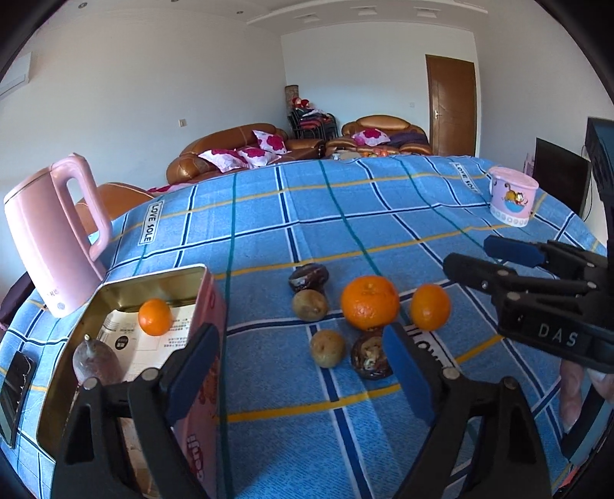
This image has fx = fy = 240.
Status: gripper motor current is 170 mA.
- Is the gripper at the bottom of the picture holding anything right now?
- No, its jaws are spread apart and it doesn't appear to be holding anything.
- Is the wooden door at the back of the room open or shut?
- The wooden door looks shut.
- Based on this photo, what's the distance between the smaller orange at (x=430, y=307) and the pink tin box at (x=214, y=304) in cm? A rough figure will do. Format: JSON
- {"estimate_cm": 17}
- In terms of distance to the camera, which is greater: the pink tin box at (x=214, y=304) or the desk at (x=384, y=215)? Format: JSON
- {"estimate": "desk"}
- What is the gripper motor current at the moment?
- The gripper motor current is 170 mA.
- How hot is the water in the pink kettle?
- I can't tell from the photo.
